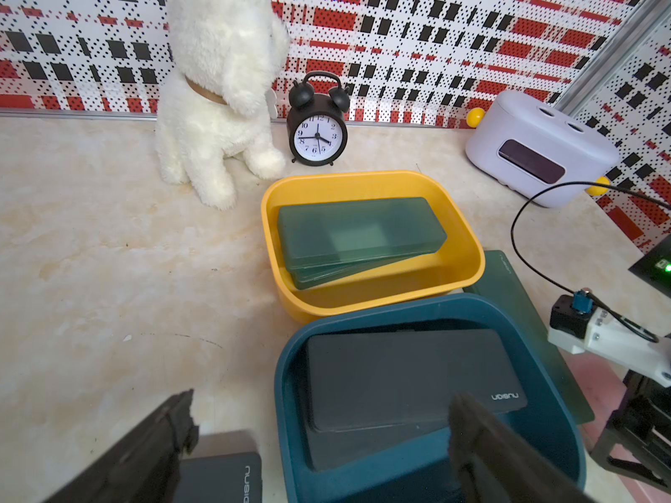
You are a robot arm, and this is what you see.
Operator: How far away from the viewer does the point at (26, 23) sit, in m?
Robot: Approx. 0.329 m
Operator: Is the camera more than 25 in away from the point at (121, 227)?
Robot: No
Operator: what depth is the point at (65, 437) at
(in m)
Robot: Approx. 0.208 m
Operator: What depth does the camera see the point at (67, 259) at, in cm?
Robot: Approx. 27.6 cm
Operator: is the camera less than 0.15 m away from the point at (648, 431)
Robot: No
